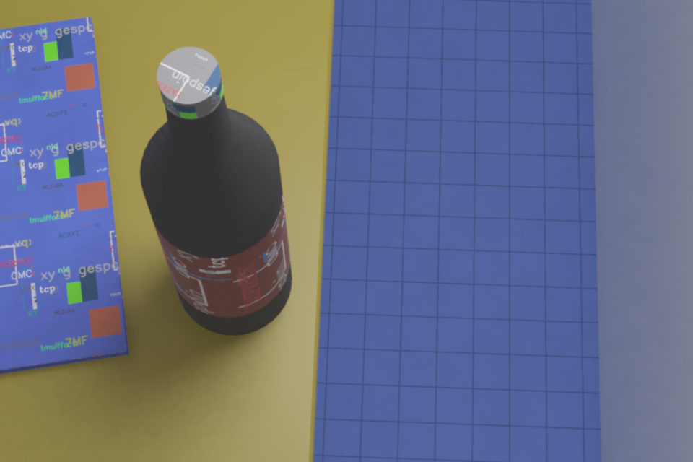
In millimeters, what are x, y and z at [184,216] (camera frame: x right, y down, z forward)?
(-86, -8, 799)

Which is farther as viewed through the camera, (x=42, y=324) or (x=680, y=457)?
(x=680, y=457)

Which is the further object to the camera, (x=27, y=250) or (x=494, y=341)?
(x=494, y=341)

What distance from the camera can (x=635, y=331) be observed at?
5.569 feet

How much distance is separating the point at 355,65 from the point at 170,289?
45.42 inches

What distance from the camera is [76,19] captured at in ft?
3.45

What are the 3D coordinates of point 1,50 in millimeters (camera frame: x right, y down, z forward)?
(-238, -124, 1043)

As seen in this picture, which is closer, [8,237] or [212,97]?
[212,97]

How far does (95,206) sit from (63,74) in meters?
0.10

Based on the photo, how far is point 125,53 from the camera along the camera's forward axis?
1.05m

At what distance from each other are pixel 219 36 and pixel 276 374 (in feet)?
0.81

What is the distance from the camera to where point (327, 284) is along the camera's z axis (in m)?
1.99

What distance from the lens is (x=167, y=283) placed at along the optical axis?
99.3cm

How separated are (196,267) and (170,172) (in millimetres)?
93

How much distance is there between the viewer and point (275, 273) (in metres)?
0.91

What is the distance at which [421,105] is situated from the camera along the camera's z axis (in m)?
2.08

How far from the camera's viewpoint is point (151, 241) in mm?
1004

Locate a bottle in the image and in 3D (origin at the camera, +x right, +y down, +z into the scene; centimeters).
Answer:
[216, 201], at (-6.8, -1.6, 78.9)
